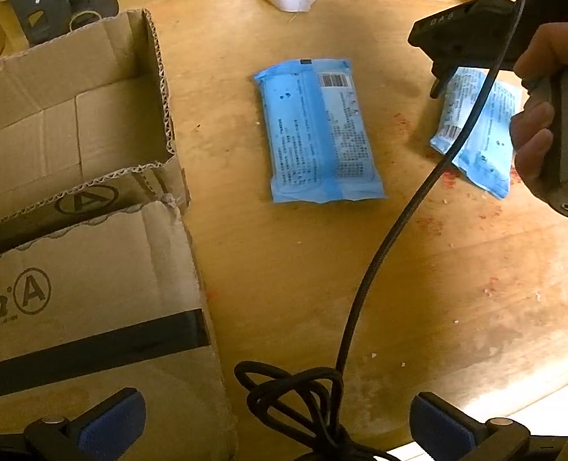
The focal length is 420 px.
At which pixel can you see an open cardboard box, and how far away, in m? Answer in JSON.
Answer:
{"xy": [20, 143], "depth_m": 0.292}

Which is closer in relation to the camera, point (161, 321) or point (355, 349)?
point (161, 321)

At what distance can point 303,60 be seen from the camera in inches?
12.62

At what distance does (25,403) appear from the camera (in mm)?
166

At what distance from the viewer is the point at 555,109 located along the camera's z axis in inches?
6.09

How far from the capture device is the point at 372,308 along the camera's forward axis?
28.2cm

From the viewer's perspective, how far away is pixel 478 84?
12.64 inches

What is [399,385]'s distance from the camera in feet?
0.880

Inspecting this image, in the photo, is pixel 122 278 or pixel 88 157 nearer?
pixel 122 278

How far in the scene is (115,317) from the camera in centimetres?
18.2

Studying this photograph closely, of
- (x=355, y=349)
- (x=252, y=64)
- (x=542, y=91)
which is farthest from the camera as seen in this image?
(x=252, y=64)

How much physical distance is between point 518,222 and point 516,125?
160 millimetres

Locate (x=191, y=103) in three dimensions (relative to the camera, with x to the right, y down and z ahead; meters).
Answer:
(-0.071, -0.101, 0.315)

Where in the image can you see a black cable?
[393,233]

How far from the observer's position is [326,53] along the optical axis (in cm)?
34.0

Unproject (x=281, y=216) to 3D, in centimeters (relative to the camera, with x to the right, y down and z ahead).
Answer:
(-0.2, -1.0, 29.4)

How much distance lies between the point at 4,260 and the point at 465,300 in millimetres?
301

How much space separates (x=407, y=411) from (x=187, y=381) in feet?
0.543

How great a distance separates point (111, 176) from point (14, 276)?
0.240ft
